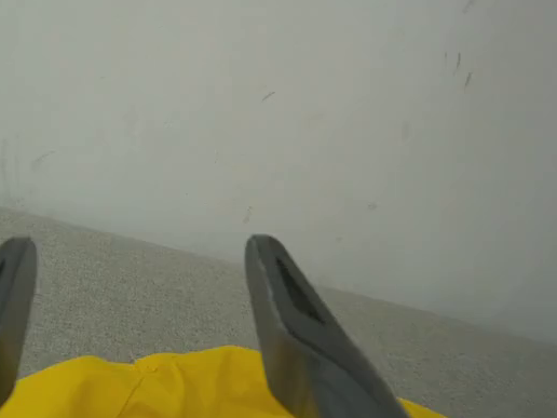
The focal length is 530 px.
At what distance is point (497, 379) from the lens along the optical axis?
0.44 m

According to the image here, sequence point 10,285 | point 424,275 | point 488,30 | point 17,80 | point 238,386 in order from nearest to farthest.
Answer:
point 10,285, point 238,386, point 17,80, point 488,30, point 424,275

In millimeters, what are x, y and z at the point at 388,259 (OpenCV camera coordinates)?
(118, 56, 642)

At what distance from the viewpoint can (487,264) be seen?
669mm

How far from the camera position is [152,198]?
1.805 ft

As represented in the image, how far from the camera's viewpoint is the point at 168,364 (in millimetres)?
265

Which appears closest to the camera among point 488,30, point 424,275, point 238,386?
point 238,386

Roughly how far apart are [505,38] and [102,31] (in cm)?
37.5

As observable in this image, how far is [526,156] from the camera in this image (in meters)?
0.61

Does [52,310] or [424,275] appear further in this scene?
[424,275]

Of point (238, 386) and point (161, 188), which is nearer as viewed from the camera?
point (238, 386)

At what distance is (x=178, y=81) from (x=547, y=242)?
45.2 cm

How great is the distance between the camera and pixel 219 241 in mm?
590

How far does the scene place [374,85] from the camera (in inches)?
21.17

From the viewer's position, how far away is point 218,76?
1.646 feet

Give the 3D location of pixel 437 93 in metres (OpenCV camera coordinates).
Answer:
(0.150, -0.113, 0.554)

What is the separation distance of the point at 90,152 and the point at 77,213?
7.2cm

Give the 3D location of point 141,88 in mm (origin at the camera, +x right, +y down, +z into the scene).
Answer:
(-129, -115, 492)

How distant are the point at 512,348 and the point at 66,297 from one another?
0.38 metres

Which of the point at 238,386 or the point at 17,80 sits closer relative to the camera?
the point at 238,386

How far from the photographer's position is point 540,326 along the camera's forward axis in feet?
2.39

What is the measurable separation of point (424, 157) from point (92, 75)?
0.34 metres

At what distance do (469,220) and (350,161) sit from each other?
0.513 feet
